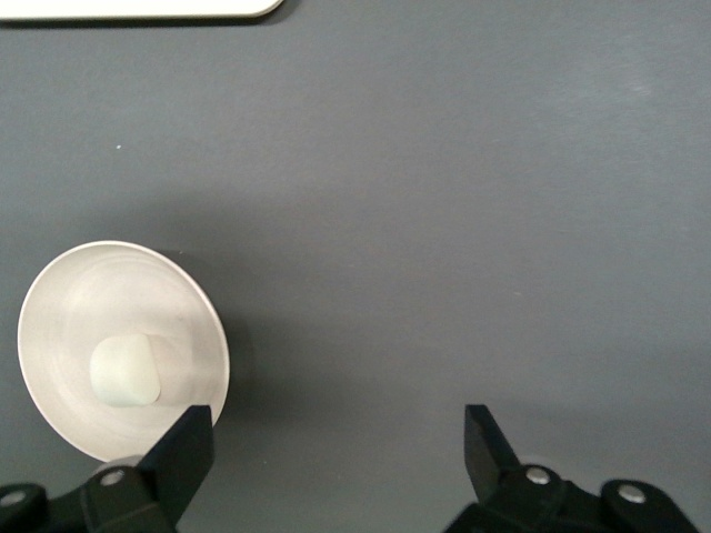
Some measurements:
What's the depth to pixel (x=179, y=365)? 15.0 in.
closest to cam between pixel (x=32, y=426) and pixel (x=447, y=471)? Pixel (x=447, y=471).
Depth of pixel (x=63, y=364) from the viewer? 15.4 in.
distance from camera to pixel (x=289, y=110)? 13.5 in.
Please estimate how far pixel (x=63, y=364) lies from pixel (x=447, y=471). 14.1 in.
